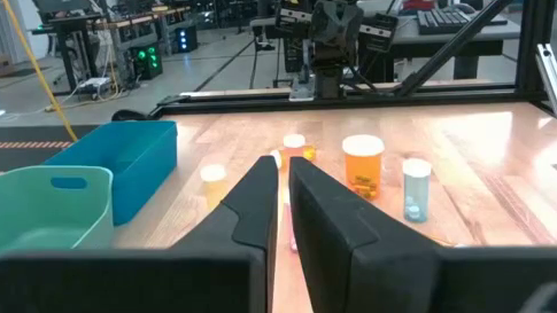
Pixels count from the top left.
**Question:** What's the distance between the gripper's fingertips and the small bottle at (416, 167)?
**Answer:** About 0.308 meters straight-line.

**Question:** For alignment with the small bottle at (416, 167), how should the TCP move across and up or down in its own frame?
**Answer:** The gripper should go 0.156 meters to the right and 0.126 meters down.

